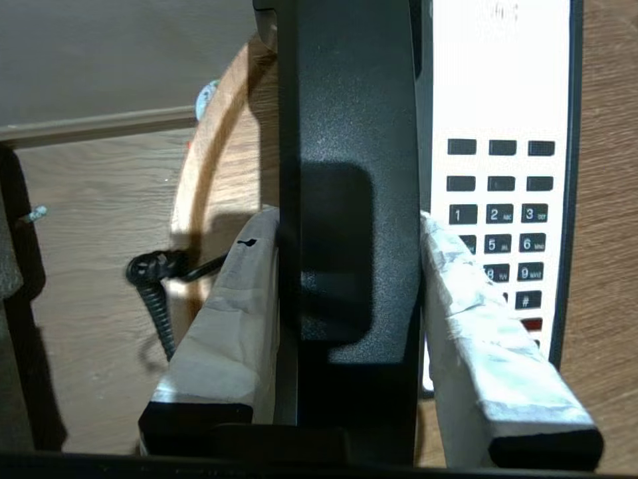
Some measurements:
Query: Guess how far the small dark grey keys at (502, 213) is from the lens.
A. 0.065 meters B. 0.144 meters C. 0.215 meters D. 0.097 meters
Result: C
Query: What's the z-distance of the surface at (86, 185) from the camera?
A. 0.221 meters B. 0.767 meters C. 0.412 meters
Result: B
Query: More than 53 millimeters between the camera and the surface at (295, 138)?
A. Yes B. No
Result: A
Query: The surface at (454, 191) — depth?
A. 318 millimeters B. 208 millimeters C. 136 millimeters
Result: B
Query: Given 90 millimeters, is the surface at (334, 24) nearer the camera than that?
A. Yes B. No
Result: B
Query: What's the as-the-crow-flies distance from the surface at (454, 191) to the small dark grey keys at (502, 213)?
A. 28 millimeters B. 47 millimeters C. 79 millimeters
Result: A
